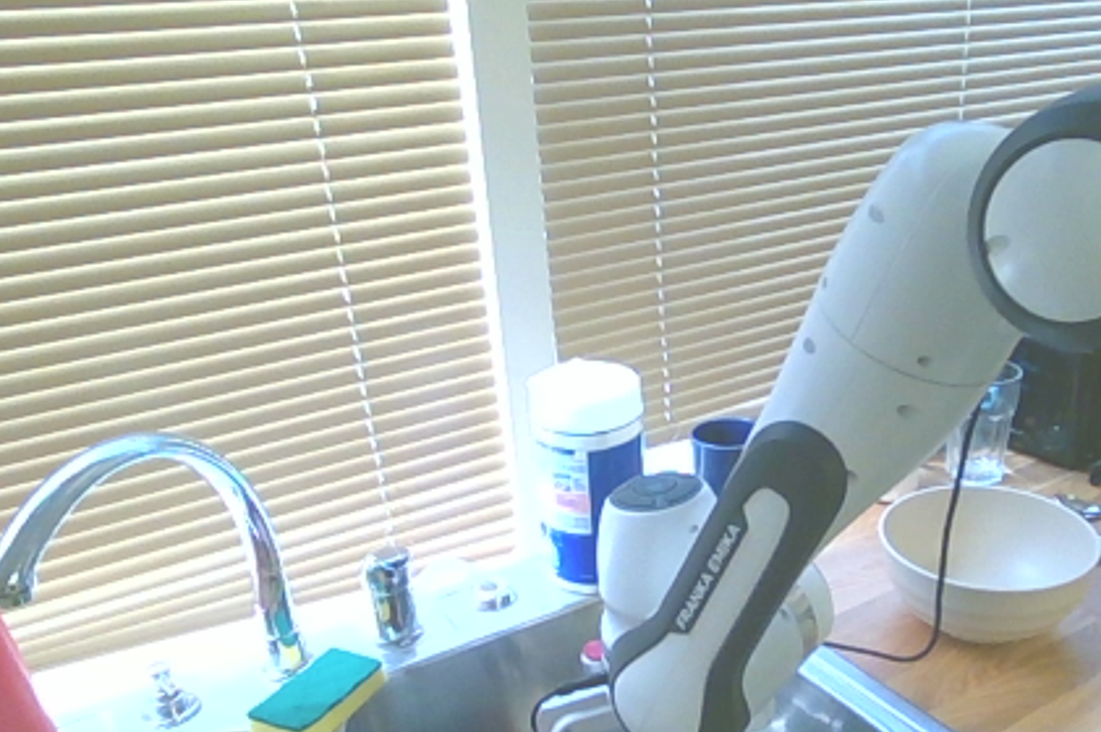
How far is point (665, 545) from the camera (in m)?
0.720
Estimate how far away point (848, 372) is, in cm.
54.0
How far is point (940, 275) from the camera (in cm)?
49.5
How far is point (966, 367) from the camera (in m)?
0.523
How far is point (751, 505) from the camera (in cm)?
56.7
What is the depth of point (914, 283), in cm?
50.2
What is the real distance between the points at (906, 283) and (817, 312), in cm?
6.2
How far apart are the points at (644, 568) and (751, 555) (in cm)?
16.5
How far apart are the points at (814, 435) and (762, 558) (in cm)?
7.5
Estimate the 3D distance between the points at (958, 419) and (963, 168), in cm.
13.9
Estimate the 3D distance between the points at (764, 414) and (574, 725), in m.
0.338
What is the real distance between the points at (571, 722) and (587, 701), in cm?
2.2
